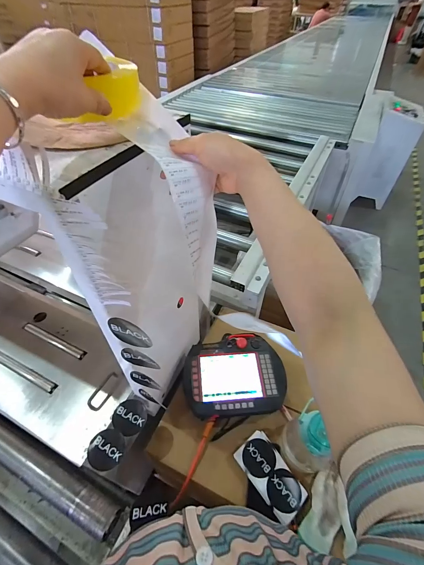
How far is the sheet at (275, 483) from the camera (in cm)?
64.6
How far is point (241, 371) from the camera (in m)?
0.74
